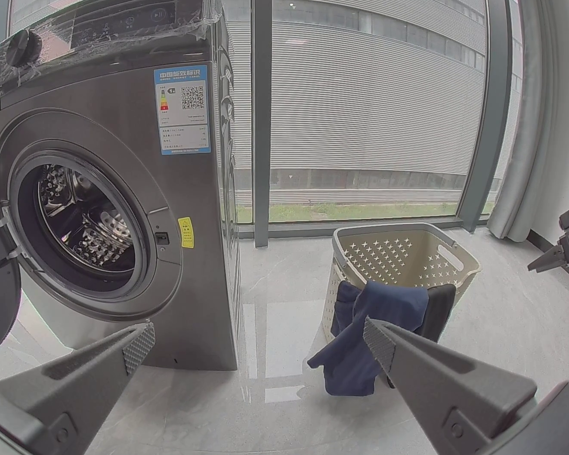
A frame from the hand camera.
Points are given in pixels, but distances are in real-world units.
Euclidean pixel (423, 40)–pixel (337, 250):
49.9 inches
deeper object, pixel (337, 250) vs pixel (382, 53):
Pixel (382, 53)
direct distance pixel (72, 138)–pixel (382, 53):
50.7 inches
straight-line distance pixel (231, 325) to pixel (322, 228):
34.3 inches
